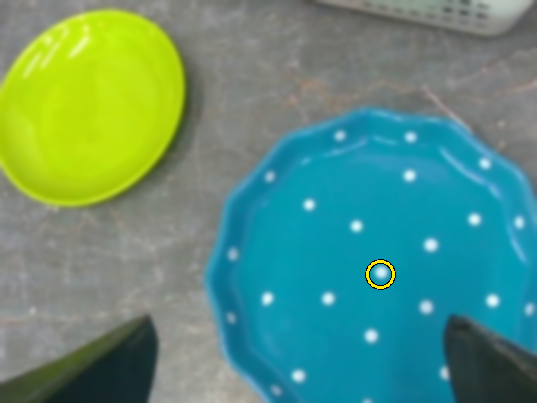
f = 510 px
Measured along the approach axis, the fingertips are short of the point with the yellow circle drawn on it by 107 mm.
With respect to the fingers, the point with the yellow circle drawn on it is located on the right.
